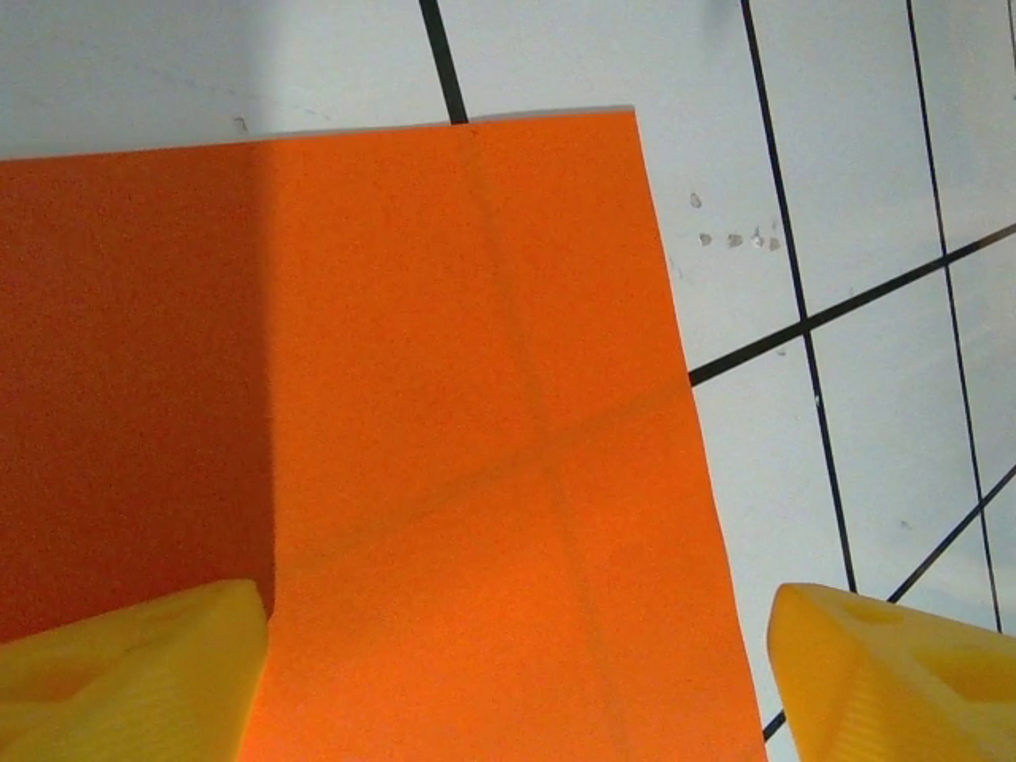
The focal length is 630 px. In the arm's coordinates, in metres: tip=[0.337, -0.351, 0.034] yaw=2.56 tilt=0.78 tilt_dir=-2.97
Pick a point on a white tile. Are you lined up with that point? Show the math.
White tile: at (886, 356)
Spot straight below the gripper: (435, 579)
Error right in the picture ~ 0.167 m
Error up in the picture ~ 0.048 m
Picture right, in the arm's axes = (cos(yaw), sin(yaw)) = (cos(2.56), sin(2.56)) = (-0.836, 0.549)
Picture up, in the arm's axes = (-sin(yaw), cos(yaw)) = (-0.549, -0.836)
Move = error right * picture right + error up * picture up = 0.167 * (-0.836, 0.549) + 0.048 * (-0.549, -0.836) = (-0.166, 0.052) m
Target = tip + move = (0.337, -0.351) + (-0.166, 0.052) = (0.171, -0.299) m
Length of the move = sqrt((-0.166)**2 + 0.052**2) = 0.174 m
Lined up (within 0.02 m)? 0.174 >= 0.02, so no
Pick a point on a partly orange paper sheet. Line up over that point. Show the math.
Partly orange paper sheet: at (392, 348)
Spot straight below the gripper: (435, 579)
Error right in the picture ~ -0.009 m
Error up in the picture ~ 0.041 m
Picture right, in the arm's axes = (cos(yaw), sin(yaw)) = (cos(2.56), sin(2.56)) = (-0.836, 0.549)
Picture up, in the arm's axes = (-sin(yaw), cos(yaw)) = (-0.549, -0.836)
Move = error right * picture right + error up * picture up = -0.009 * (-0.836, 0.549) + 0.041 * (-0.549, -0.836) = (-0.015, -0.039) m
Target = tip + move = (0.337, -0.351) + (-0.015, -0.039) = (0.322, -0.390) m
Length of the move = sqrt((-0.015)**2 + (-0.039)**2) = 0.042 m
Lined up to begin with (within 0.02 m)? 0.042 >= 0.02, so no
